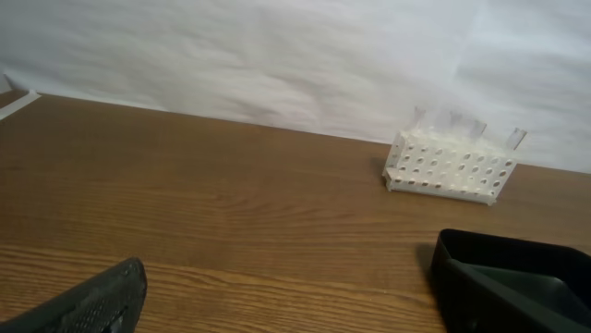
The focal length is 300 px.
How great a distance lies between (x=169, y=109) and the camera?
63.3cm

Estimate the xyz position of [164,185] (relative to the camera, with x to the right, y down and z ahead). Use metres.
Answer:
(-0.174, 0.025, 0.417)

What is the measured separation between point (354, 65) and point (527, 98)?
354 millimetres

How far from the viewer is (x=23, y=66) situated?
1.987ft

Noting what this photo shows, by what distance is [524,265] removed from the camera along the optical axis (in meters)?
0.35

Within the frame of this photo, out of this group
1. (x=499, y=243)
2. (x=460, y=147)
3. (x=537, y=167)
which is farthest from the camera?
(x=537, y=167)

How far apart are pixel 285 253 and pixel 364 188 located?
19.9cm

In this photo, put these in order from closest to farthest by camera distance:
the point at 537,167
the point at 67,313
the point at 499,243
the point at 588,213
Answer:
the point at 67,313 → the point at 499,243 → the point at 588,213 → the point at 537,167

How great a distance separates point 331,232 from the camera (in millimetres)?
378

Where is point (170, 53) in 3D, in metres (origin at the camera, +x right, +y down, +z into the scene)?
(-0.229, -0.219, 0.574)

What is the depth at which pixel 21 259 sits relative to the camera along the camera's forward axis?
0.28 meters

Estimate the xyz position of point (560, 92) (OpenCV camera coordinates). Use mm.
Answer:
(529, -145, 579)

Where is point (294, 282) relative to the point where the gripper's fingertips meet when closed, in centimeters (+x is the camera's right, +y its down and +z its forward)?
(0.5, 8.2, 20.8)

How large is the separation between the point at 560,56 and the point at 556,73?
0.03 metres

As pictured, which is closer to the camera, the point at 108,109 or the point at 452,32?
the point at 452,32

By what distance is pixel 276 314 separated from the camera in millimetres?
273

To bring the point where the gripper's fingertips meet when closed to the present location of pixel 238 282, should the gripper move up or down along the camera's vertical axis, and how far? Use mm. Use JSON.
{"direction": "down", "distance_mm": 78}

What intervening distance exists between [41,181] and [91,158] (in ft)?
0.24

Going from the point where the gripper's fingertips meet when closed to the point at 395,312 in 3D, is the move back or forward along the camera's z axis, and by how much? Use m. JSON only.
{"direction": "forward", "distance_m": 0.194}

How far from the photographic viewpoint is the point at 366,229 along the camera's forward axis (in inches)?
15.47

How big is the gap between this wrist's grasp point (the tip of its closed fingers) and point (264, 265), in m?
0.24

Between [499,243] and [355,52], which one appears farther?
[355,52]

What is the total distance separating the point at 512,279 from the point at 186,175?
1.443ft

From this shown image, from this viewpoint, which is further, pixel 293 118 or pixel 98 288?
pixel 293 118

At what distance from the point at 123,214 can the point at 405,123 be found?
1.759 ft

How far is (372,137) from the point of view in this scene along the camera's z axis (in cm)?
64.1

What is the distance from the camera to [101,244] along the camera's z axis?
31.4 cm
